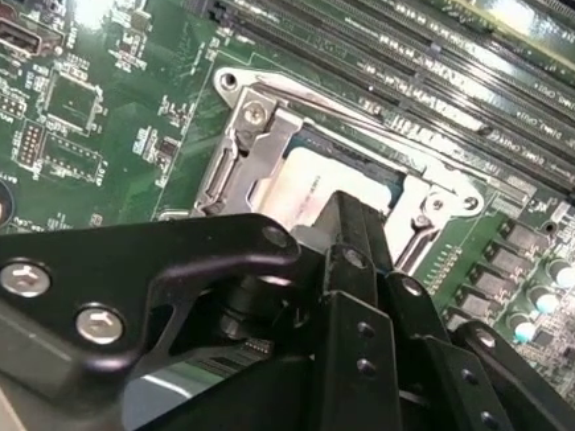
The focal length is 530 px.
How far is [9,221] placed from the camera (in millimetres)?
202

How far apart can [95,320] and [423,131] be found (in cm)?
13.5

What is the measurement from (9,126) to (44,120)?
0.50 inches

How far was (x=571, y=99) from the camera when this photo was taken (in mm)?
172

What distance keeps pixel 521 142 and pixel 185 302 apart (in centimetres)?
13.3

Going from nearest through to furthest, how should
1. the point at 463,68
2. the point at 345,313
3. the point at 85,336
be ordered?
the point at 85,336
the point at 345,313
the point at 463,68

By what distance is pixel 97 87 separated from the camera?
182 mm

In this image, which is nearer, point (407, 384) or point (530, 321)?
point (407, 384)

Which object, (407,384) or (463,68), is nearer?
(407,384)

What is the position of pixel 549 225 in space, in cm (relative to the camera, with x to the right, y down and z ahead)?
(9.8, 0.4, 19.0)

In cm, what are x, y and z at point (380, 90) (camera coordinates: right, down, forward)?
(3.1, -4.1, 17.5)

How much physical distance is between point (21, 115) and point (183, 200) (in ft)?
0.202

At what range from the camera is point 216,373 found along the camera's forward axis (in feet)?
0.724

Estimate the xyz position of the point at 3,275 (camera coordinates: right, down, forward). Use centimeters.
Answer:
(-3.9, 0.8, 7.2)

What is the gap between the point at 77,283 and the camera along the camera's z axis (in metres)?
0.077

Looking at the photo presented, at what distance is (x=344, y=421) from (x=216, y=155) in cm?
12.7

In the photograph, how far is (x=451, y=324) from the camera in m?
0.199

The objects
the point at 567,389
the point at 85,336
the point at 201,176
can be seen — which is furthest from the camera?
the point at 567,389

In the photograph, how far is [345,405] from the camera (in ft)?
0.239

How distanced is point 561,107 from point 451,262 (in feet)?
0.216

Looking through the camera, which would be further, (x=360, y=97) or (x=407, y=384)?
(x=360, y=97)

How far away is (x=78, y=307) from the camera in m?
0.073

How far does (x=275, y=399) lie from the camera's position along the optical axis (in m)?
0.079
